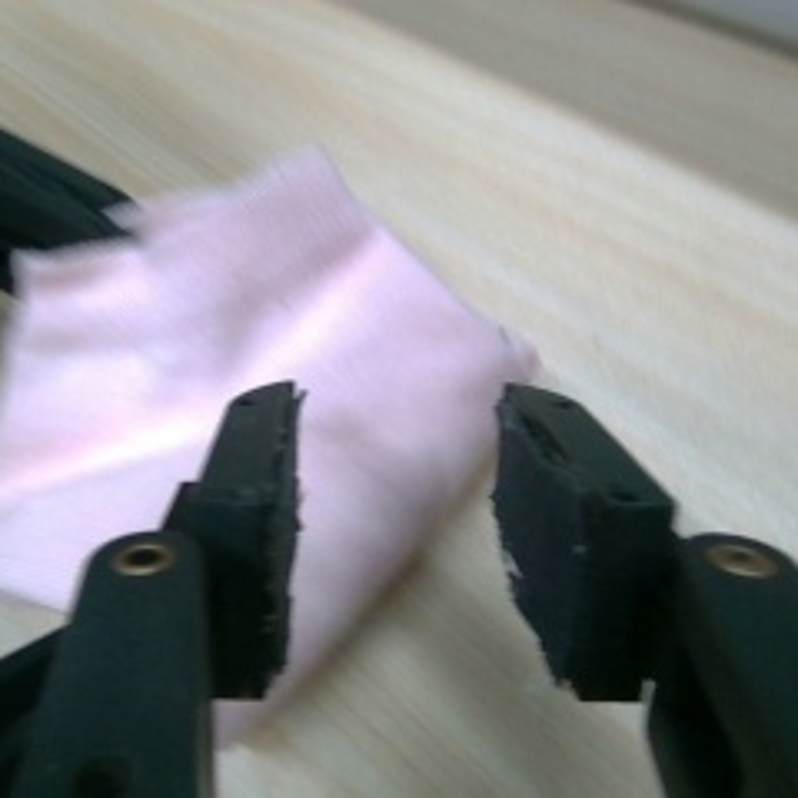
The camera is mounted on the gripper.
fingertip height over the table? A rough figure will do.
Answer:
The fingertips are 30 millimeters off the table.
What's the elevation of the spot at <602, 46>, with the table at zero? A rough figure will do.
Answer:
Measured up from the table, the spot at <602, 46> is at 0 millimeters.
